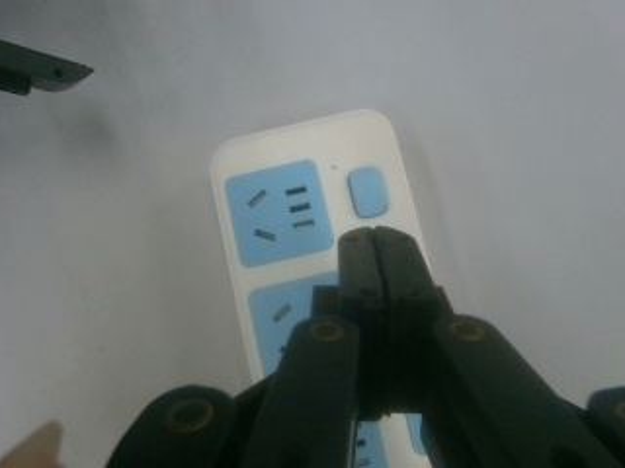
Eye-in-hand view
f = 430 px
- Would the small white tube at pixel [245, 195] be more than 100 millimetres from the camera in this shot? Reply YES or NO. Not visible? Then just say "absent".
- absent
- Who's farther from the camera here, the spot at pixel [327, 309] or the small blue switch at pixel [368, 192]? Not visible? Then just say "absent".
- the small blue switch at pixel [368, 192]
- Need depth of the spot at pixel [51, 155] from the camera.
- approx. 192 millimetres
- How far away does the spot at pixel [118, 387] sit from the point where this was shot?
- approx. 178 millimetres
